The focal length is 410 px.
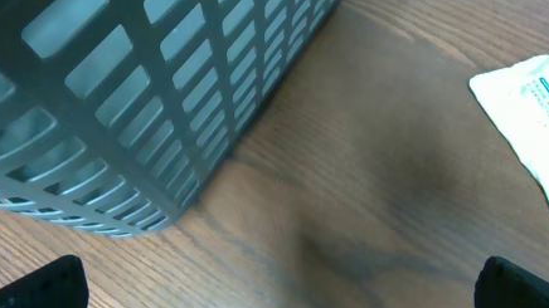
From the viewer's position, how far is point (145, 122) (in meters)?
0.18

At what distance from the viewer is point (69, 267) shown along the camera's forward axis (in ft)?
0.30

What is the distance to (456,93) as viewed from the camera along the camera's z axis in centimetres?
35.7

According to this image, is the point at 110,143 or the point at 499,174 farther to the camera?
the point at 499,174

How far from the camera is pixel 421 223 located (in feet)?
1.03

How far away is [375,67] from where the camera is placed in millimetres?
372

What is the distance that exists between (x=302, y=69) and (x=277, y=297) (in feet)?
0.65

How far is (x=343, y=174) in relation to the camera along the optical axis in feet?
1.09

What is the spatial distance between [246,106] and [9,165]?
0.572ft

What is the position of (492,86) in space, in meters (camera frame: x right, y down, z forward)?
(0.189, -0.059, 0.348)

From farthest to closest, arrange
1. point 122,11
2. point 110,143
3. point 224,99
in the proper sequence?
1. point 224,99
2. point 110,143
3. point 122,11

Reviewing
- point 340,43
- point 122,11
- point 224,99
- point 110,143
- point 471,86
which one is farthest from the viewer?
point 340,43

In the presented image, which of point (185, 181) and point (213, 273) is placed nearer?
point (185, 181)

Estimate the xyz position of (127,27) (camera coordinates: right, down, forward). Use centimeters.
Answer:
(-4.8, -4.2, 13.3)

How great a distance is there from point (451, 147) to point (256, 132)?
0.536 ft

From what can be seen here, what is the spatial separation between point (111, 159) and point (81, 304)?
86 mm

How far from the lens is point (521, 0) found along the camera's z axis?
39.6 centimetres

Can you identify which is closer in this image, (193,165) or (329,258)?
(193,165)

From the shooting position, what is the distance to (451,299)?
29.1cm

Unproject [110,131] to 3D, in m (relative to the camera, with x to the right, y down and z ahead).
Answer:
(-0.065, -0.009, 0.161)

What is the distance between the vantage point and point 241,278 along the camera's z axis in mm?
305

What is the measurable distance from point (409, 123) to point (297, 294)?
16.8cm

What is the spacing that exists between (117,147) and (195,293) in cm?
16.7
